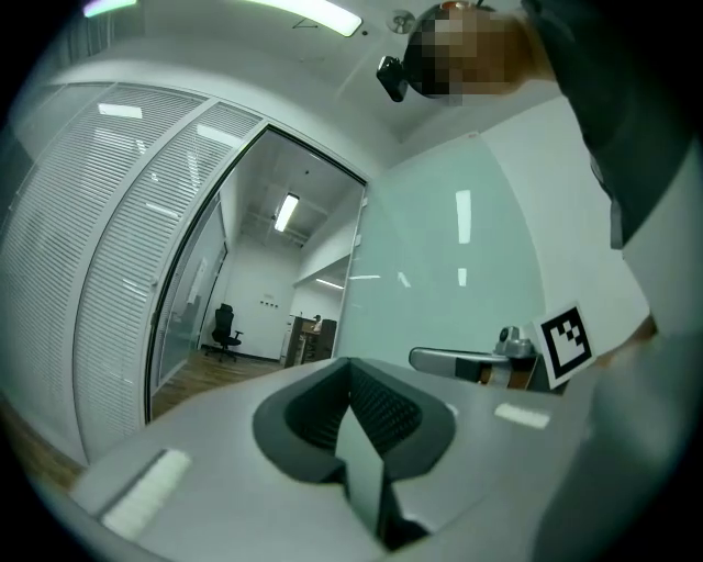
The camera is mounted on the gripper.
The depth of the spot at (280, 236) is 3934 mm.
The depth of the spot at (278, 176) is 2441 mm.
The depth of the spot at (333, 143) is 1008 mm.
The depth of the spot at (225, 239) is 2417 mm.
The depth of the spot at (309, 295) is 4134 mm.
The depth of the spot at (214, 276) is 2678 mm.
